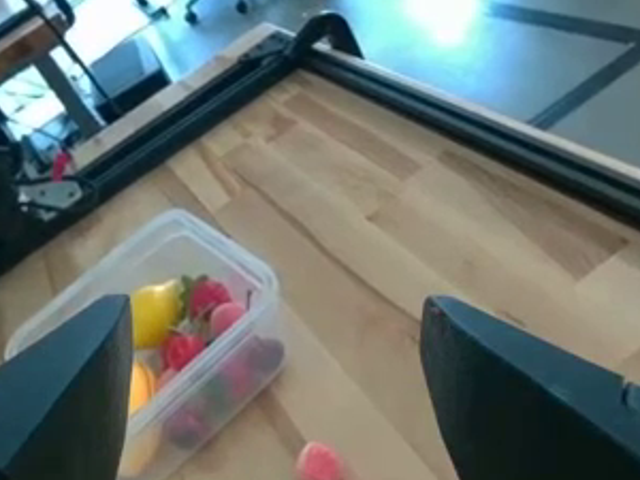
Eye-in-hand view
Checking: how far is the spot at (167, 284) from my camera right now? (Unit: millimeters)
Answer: Roughly 517 millimeters
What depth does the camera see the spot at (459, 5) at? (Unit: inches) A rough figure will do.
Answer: Roughly 100 inches
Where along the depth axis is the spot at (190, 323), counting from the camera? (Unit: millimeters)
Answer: Roughly 489 millimeters
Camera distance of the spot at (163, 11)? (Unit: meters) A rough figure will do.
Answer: Roughly 3.81 meters
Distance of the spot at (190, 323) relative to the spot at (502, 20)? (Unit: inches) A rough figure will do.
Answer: Roughly 84 inches
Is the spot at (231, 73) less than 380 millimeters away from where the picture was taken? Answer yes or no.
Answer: No
